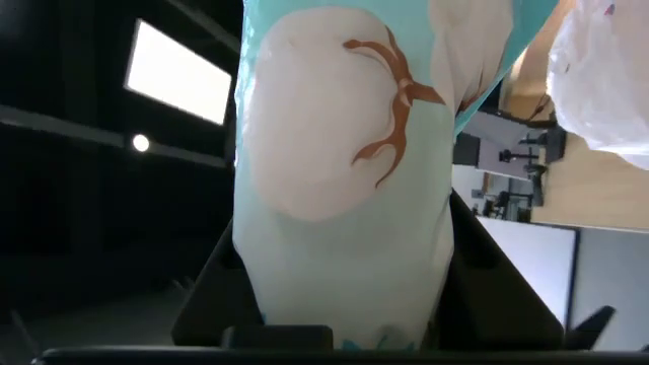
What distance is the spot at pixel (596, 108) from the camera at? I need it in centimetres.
Estimated at 38.6 centimetres.
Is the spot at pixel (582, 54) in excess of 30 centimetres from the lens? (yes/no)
Yes.
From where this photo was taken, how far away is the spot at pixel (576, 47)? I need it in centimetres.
The depth is 44.6 centimetres.
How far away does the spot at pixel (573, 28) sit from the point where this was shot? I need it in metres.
It's roughly 0.455 metres from the lens.
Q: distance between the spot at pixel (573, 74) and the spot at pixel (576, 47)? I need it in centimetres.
I get 4.7 centimetres.
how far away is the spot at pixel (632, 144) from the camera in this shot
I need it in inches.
13.3 inches from the camera.
